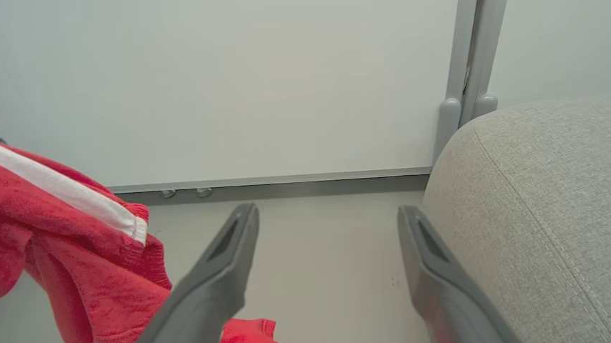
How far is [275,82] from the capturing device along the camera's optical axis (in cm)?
72.3

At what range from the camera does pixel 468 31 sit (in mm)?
649

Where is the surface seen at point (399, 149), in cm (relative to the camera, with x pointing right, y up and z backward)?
(21.0, 5.0, -78.2)

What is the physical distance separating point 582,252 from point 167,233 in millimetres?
813

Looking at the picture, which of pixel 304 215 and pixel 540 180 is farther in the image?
pixel 304 215

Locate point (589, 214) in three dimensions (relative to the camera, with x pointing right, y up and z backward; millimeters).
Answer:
(219, -32, -255)

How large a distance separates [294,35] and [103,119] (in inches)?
18.14

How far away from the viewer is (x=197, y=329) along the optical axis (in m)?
0.070

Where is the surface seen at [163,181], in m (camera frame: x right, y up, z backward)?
(-0.349, -0.024, -0.876)

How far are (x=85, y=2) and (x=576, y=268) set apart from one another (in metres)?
0.820

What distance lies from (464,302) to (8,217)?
0.228 m

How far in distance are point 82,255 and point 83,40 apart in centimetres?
65.5

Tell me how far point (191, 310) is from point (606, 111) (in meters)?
0.456

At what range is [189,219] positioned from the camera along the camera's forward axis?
0.880 metres

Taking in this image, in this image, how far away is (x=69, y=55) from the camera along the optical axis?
0.720 meters

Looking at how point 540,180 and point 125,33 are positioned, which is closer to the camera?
point 540,180

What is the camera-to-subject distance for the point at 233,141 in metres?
0.800

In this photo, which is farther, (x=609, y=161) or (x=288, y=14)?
(x=288, y=14)

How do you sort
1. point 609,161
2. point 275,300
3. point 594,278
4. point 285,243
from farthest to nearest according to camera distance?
point 285,243 → point 275,300 → point 609,161 → point 594,278

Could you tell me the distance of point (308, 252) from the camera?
2.417 feet

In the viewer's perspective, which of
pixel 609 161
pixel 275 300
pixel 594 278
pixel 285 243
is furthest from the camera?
pixel 285 243

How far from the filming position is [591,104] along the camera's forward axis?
0.379m

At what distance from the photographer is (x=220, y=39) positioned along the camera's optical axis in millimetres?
687
